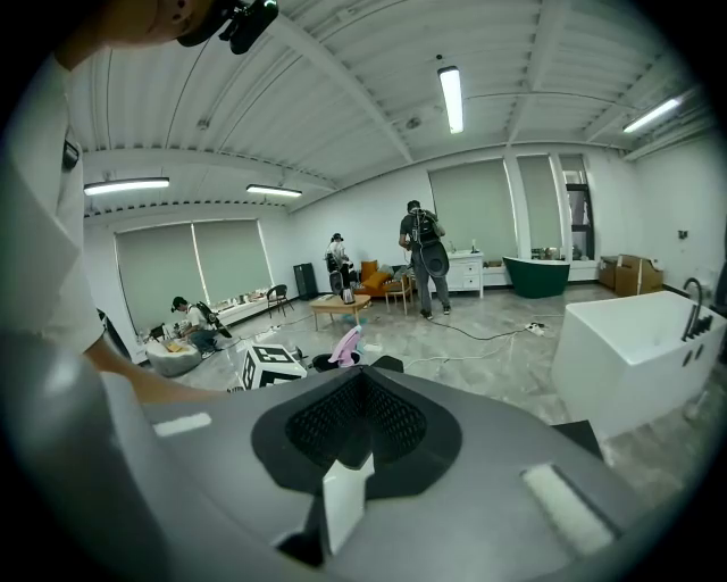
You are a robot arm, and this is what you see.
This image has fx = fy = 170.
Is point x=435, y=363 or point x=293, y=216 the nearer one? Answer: Point x=435, y=363.
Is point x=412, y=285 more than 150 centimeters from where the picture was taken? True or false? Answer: True.
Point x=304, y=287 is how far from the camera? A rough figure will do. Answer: About 496 centimeters.
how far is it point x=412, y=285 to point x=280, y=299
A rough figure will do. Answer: About 320 centimeters.
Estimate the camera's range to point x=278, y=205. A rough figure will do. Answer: About 457 centimeters.
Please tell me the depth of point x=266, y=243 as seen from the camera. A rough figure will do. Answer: About 443 centimeters.
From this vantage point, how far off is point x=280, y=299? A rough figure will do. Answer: About 408 centimeters.
